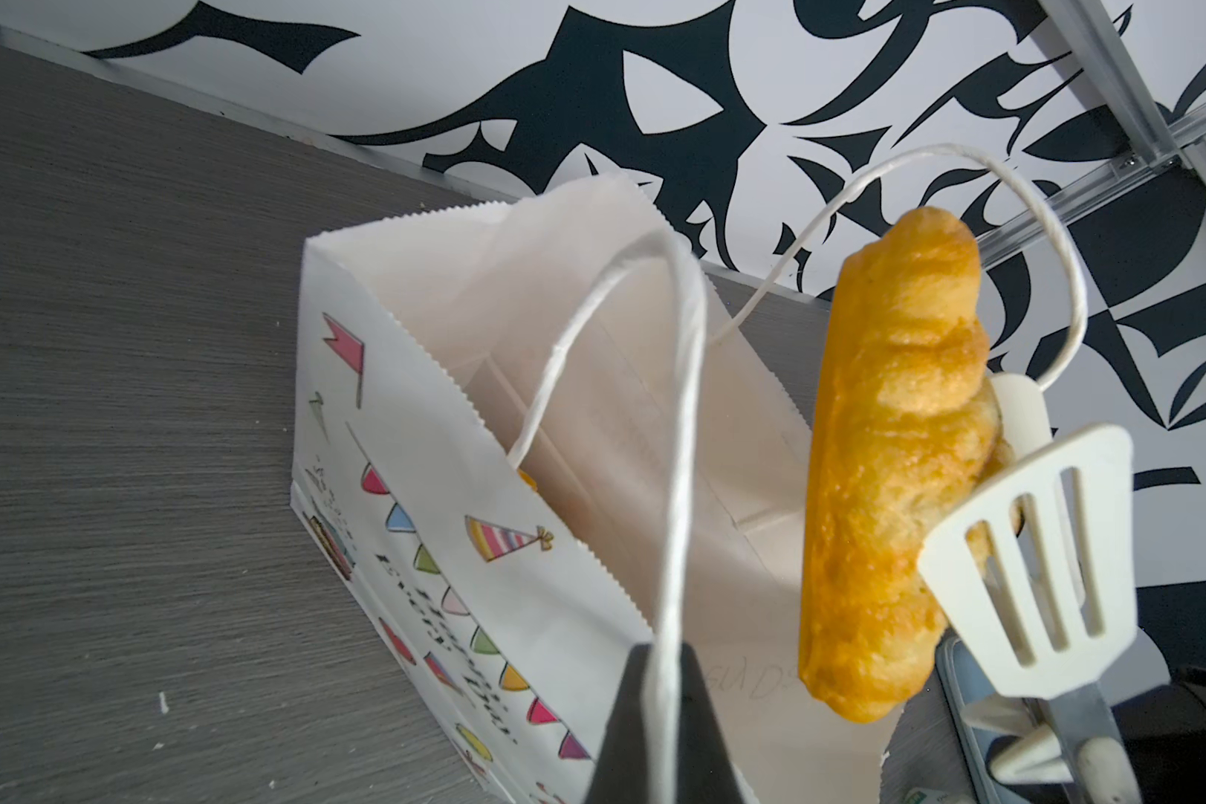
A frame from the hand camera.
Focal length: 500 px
Along its longest axis, the bread measures 136 millimetres.
